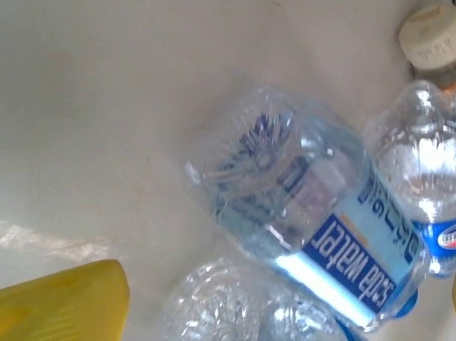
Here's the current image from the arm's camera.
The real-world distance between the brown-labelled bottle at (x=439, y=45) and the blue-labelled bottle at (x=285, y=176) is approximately 4.5 in.
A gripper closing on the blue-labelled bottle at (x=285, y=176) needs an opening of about 1.9 in.
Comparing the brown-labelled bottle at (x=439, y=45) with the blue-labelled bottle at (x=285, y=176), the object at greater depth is the brown-labelled bottle.
